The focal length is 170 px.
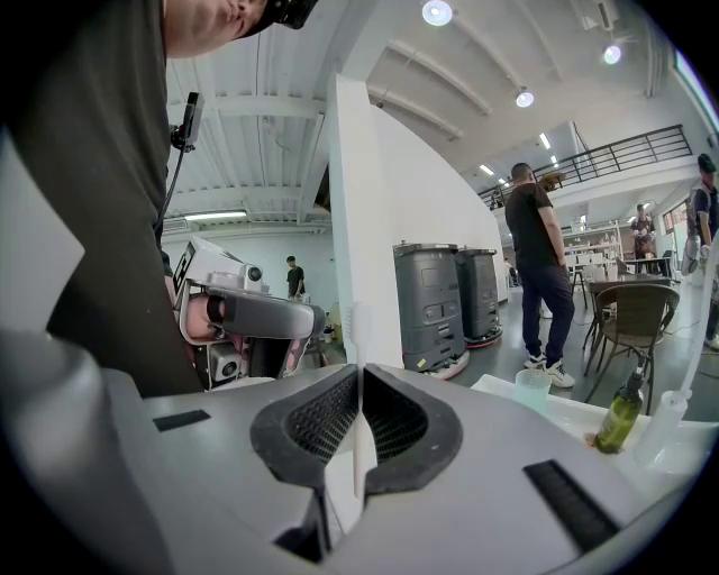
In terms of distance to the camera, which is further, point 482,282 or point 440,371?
point 482,282

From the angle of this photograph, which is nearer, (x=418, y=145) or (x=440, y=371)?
(x=440, y=371)

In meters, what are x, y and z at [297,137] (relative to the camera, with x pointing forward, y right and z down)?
(1.563, -0.766, -1.706)

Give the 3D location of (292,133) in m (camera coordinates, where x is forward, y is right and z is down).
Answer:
(1.481, -0.794, -1.704)

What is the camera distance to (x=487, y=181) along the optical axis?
5.731m

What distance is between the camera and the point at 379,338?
784mm

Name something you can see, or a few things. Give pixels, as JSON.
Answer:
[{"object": "green bottle", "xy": [619, 413]}]

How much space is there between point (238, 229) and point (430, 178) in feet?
13.957

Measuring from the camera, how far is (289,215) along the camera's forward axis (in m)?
3.665

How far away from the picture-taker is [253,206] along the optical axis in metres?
2.949

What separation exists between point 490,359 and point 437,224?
5.797 feet

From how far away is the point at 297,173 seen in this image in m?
2.276

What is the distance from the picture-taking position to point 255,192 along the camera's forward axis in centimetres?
239.0

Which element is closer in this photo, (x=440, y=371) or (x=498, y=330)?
(x=440, y=371)

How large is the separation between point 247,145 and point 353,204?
78.06 inches

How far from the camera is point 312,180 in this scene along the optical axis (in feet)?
7.080

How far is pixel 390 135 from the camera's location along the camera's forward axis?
6.516 ft

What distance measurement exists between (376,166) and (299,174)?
2112mm
